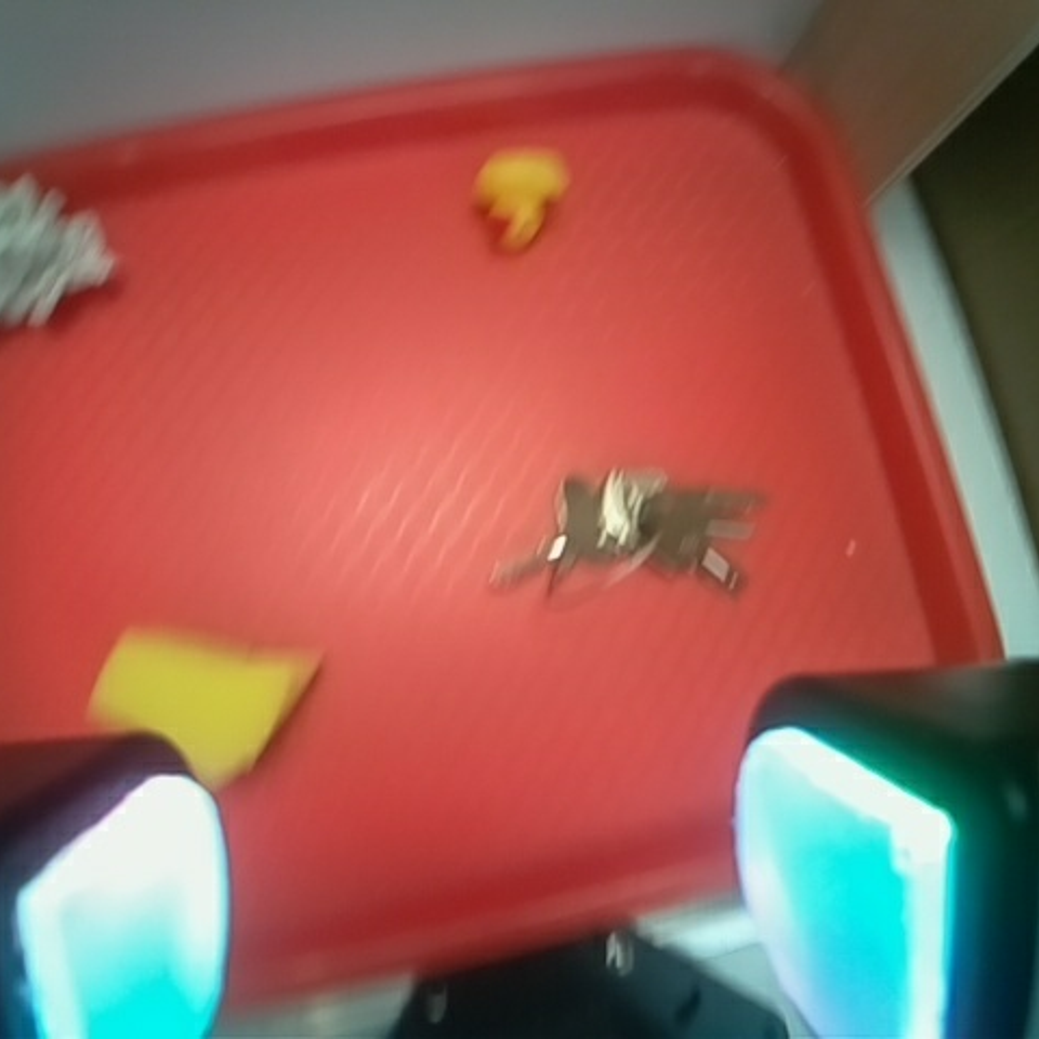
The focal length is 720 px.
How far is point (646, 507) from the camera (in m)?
0.25
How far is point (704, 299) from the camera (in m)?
0.27
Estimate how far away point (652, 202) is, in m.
0.27
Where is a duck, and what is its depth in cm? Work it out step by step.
Location: (520, 195)
Endpoints: (480, 167), (546, 212)
Span in pixels = √((546 − 480)² + (212 − 167)²) = 80 px
True span ≈ 3.0 cm
Depth = focal length × true span ÷ span in pixels = 720 × 3.0 ÷ 80 = 27.0 cm
